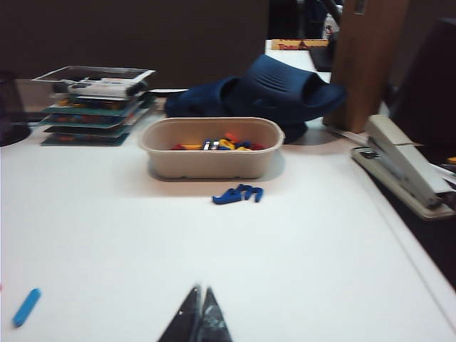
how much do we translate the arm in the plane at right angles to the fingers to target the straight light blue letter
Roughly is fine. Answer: Move 154 mm left and 144 mm down to align with the straight light blue letter.
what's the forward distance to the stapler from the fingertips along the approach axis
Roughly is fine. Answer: 268 mm in the pointing direction.
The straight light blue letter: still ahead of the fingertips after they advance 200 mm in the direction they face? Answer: no
